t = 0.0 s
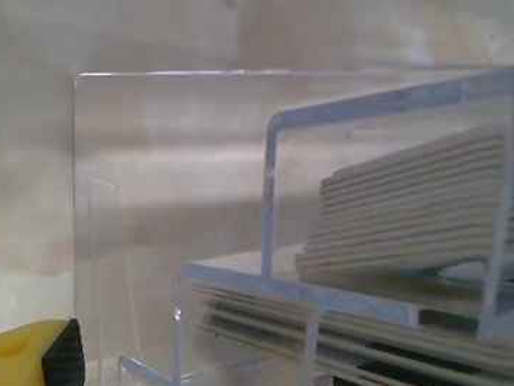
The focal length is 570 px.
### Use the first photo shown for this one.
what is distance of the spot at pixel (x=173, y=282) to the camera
Maybe 5.7 inches.

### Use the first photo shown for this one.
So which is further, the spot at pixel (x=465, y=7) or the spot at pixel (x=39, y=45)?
It's the spot at pixel (x=465, y=7).

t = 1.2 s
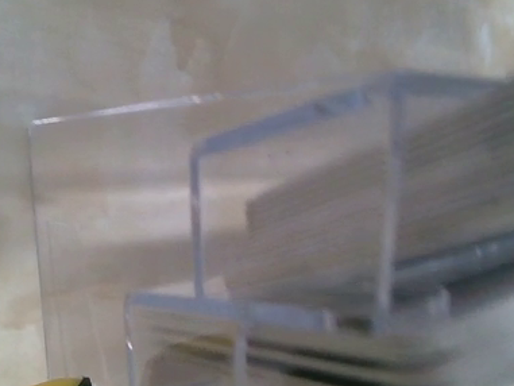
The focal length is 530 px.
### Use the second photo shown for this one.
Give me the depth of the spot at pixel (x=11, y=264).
Around 4.7 inches.

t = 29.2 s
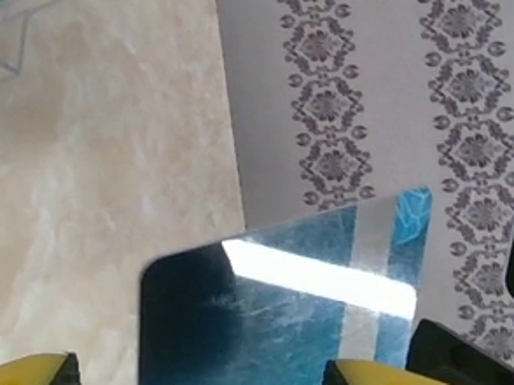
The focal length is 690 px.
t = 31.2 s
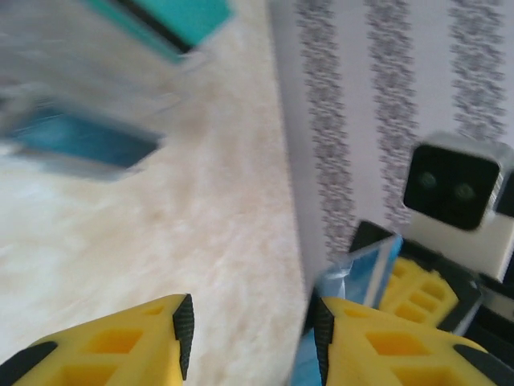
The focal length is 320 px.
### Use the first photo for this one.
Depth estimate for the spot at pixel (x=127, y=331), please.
About 5.5 inches from the camera.

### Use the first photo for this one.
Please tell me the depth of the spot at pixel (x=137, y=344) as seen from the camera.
5.6 inches.

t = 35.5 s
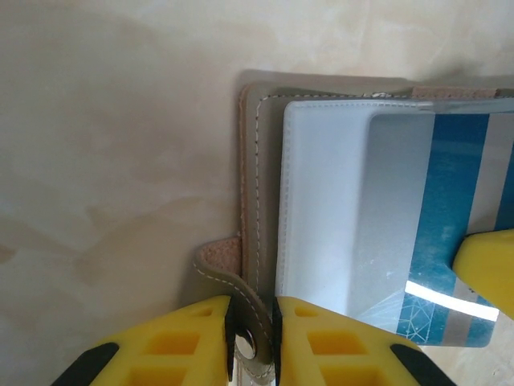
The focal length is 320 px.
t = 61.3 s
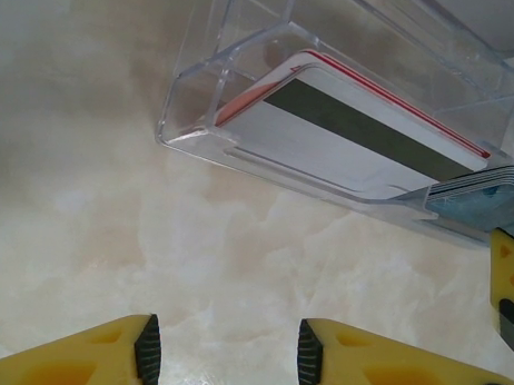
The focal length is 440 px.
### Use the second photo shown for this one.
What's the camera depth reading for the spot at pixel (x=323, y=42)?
Roughly 7.1 inches.

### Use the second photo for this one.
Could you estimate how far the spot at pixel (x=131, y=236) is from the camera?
Somewhere near 5.4 inches.

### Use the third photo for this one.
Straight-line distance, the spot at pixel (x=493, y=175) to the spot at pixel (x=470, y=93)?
My estimate is 3.1 inches.

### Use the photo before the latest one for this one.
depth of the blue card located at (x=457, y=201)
4.1 inches from the camera.

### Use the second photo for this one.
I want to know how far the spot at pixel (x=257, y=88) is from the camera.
Looks like 6.4 inches.

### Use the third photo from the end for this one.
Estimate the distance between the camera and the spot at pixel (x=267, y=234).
Estimated at 20.5 inches.

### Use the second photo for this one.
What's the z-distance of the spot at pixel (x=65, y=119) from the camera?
Roughly 4.9 inches from the viewpoint.

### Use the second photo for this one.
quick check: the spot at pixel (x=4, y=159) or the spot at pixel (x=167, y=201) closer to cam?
The spot at pixel (x=4, y=159) is closest.

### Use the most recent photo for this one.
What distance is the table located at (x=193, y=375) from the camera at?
6.3 inches or so.

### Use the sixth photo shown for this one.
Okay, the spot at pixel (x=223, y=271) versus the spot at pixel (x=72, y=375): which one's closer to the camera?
Closer: the spot at pixel (x=72, y=375)

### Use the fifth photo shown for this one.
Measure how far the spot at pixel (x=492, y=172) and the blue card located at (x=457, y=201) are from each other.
Best guess: 0.6 inches.

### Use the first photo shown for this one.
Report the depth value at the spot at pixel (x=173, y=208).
Roughly 5.6 inches.

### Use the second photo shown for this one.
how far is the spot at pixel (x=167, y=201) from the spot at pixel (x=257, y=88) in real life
About 1.8 inches.

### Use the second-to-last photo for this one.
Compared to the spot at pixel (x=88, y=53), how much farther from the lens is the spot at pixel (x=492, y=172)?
Estimated 1.5 inches.

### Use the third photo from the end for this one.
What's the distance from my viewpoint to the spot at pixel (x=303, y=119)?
I'd say 27.0 inches.

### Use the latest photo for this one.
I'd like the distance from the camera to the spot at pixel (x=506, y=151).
The spot at pixel (x=506, y=151) sits about 10.2 inches away.

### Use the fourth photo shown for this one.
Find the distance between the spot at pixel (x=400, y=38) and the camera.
Close to 22.9 inches.

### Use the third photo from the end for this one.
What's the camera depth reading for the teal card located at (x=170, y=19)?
Estimated at 7.1 inches.

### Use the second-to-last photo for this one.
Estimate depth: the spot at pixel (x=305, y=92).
It's roughly 3.4 inches from the lens.

